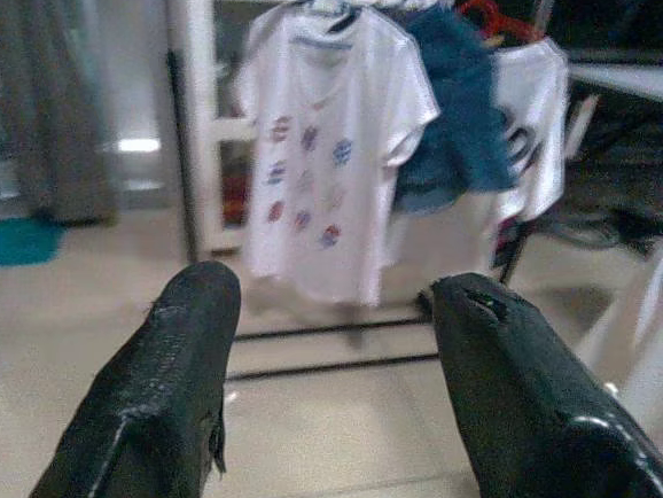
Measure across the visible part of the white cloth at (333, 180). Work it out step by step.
Physical size ≈ 53.7 cm
Edge pixels: (330, 302), (338, 32)
Size in pixels = √((338 − 330)² + (302 − 32)²) = 270 px
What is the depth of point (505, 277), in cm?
127.9
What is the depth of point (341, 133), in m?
0.86
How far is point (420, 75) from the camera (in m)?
0.76
